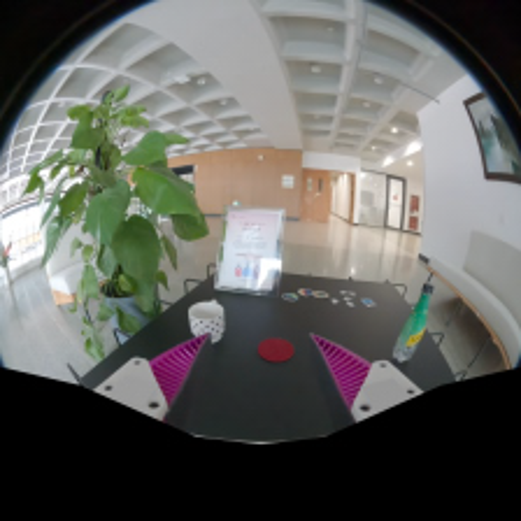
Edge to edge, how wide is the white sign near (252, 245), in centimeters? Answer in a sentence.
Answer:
The width of the white sign near (252, 245) is 22.3 centimeters.
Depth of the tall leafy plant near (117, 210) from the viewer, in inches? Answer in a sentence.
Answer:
In camera coordinates, the tall leafy plant near (117, 210) has a depth of 15.7 inches.
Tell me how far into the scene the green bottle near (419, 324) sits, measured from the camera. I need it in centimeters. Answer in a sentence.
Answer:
From the lens, the green bottle near (419, 324) is about 33.8 centimeters away.
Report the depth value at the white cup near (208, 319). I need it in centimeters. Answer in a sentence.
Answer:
The camera sees the white cup near (208, 319) at a depth of 44.2 centimeters.
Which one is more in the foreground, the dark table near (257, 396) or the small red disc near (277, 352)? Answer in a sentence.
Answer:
Between the small red disc near (277, 352) and the dark table near (257, 396), the nearer to the camera turns out to be the dark table.
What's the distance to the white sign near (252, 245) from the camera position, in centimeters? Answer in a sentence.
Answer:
Looking through the camera, the white sign near (252, 245) is about 76.6 centimeters away.
